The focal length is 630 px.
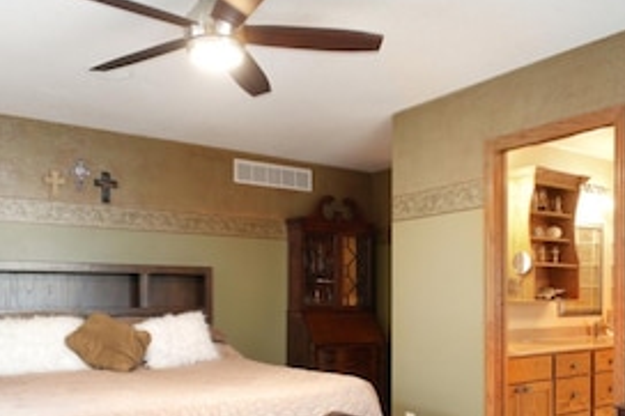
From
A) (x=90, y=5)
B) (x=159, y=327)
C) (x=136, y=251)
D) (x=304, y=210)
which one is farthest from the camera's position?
(x=304, y=210)

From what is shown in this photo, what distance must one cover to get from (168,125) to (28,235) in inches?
50.4

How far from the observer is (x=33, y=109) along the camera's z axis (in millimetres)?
4399

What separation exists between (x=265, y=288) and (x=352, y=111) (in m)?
1.82

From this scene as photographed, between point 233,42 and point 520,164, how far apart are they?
9.44 ft

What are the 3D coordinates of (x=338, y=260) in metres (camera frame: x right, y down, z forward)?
(0.24, 0.51, 5.72)

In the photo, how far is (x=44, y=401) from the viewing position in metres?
2.59

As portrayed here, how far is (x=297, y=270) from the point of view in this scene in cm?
550

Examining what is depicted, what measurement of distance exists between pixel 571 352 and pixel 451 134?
72.4 inches

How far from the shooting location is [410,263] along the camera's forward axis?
4250 mm

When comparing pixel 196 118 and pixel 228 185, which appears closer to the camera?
pixel 196 118

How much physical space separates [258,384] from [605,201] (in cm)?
394

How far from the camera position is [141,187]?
16.3ft

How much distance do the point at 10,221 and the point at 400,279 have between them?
2764mm

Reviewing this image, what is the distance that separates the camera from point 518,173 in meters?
4.75

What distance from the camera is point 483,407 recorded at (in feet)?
11.8

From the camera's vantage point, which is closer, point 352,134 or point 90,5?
point 90,5

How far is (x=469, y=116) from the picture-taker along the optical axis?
396cm

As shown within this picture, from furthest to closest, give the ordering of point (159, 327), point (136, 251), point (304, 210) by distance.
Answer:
point (304, 210) > point (136, 251) > point (159, 327)

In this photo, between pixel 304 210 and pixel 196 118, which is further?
pixel 304 210

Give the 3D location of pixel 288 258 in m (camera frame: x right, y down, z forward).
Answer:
(-0.21, 0.48, 5.59)

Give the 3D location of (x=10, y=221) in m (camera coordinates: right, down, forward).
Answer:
(-2.12, 0.12, 4.42)

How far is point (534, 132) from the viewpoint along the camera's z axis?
3.55m
